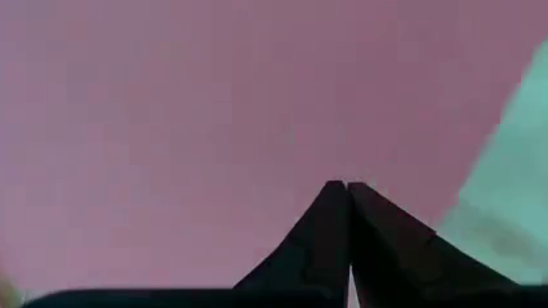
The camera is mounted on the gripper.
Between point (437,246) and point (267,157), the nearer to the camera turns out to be point (437,246).
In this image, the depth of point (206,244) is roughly 0.169 meters.
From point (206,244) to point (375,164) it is 0.073 meters.
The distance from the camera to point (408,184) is 0.143 meters.
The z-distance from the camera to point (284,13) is 0.146 meters.
